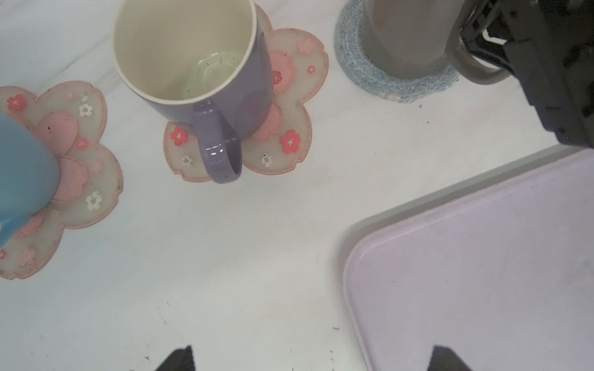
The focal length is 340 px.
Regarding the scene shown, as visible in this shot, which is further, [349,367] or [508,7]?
[349,367]

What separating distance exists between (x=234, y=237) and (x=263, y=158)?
6.1 centimetres

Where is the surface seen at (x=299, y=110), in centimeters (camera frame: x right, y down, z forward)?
(0.3, -5.7, 27.2)

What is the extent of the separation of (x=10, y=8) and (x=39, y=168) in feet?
0.577

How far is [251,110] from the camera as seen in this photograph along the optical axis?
23.2cm

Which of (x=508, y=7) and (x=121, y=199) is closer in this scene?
(x=508, y=7)

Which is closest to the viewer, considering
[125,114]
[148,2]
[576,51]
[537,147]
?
[576,51]

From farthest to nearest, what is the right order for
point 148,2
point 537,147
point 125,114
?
point 125,114 > point 537,147 > point 148,2

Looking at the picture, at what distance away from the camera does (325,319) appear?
9.46 inches

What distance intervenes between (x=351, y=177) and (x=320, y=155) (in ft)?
0.097

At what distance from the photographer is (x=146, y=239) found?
0.871 ft

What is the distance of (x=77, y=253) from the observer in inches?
10.59

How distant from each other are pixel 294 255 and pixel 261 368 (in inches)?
2.97

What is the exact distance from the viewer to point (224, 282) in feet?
0.829

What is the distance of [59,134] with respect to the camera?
0.949ft

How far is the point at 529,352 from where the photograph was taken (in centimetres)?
22.0

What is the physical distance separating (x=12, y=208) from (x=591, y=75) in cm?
32.9

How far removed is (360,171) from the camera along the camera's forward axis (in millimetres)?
258

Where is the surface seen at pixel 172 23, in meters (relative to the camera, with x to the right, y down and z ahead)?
(-0.084, -0.104, 0.232)

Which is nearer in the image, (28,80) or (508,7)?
(508,7)

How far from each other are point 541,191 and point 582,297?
7.2 cm

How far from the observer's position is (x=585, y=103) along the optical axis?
11.4 cm

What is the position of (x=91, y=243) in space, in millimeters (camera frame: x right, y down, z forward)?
(-158, 41, 269)
